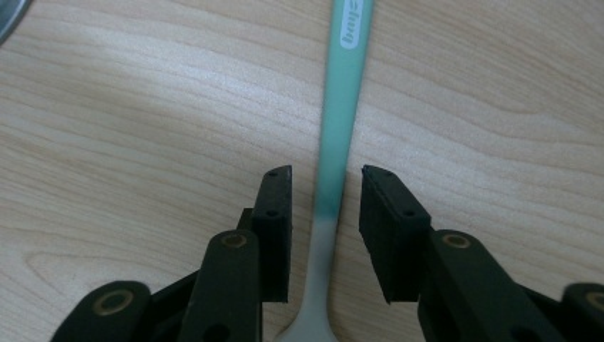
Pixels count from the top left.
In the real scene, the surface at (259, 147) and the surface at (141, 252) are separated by 6.5 centimetres, point to point.
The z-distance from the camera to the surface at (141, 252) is 12.7 centimetres.
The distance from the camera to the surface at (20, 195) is 12.7 centimetres.
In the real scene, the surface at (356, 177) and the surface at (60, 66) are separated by 12.8 centimetres, point to point.
